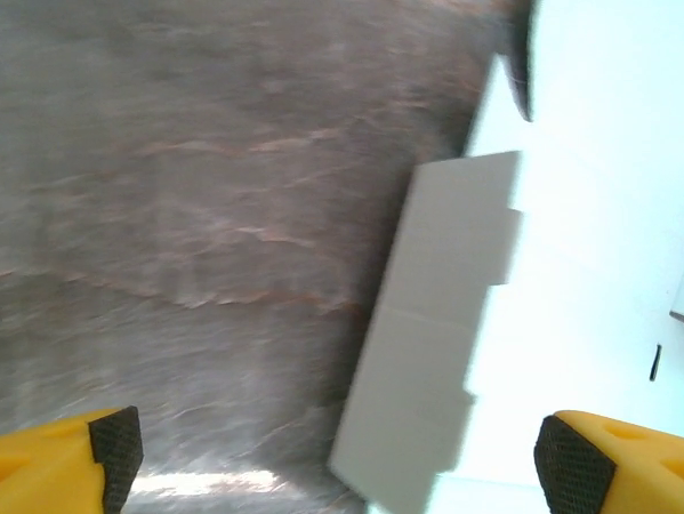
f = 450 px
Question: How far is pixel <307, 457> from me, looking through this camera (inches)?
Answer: 5.9

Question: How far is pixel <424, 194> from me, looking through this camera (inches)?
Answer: 5.5

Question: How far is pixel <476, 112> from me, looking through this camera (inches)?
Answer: 6.5

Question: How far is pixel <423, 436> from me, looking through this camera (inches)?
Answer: 4.4

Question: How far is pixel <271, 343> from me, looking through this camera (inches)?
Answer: 5.5

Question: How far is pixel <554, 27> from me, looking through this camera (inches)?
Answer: 7.0

